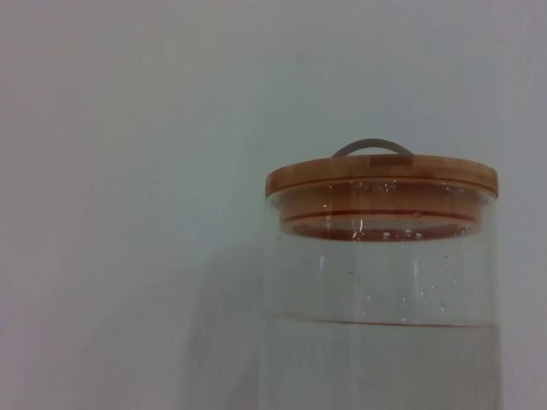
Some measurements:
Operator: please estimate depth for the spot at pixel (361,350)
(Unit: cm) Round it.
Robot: around 34 centimetres
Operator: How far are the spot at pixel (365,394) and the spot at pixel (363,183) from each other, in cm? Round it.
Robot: around 15 centimetres
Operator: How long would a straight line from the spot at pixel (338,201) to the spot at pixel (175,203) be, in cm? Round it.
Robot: around 18 centimetres
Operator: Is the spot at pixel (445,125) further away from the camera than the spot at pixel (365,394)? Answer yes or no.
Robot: yes
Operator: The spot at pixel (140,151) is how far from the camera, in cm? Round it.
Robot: around 43 centimetres
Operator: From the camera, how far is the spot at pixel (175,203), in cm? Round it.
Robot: around 43 centimetres
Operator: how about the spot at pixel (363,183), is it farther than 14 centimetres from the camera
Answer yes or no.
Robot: yes
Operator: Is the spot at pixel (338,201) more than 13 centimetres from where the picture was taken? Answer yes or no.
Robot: yes
